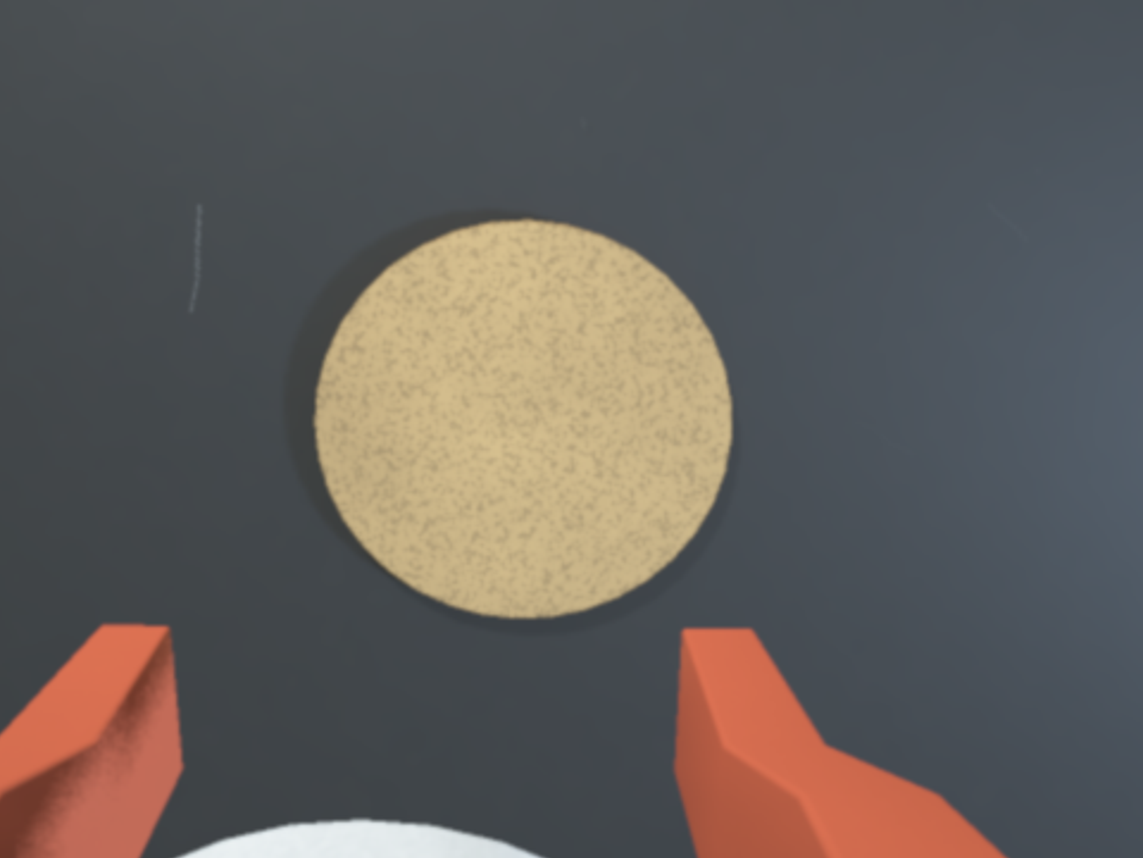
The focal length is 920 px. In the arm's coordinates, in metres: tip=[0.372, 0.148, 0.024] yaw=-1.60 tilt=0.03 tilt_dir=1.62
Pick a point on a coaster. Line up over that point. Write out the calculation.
Coaster: pixel (522, 420)
Going straight down, the gripper lands at: (467, 454)
Gap right in the picture: about 0.013 m
Gap up in the picture: about 0.008 m
Picture right, in the arm's axes = (cos(yaw), sin(yaw)) = (cos(-1.60), sin(-1.60)) = (-0.029, -1.000)
Picture up, in the arm's axes = (-sin(yaw), cos(yaw)) = (1.000, -0.029)
Move = gap right * picture right + gap up * picture up = 0.013 * (-0.029, -1.000) + 0.008 * (1.000, -0.029) = (0.008, -0.013) m
Target = tip + move = (0.372, 0.148) + (0.008, -0.013) = (0.380, 0.135) m
Length of the move = sqrt(0.008^2 + (-0.013)^2) = 0.015 m
Lined up before moving (within 0.02 m)? 0.015 < 0.02, so yes
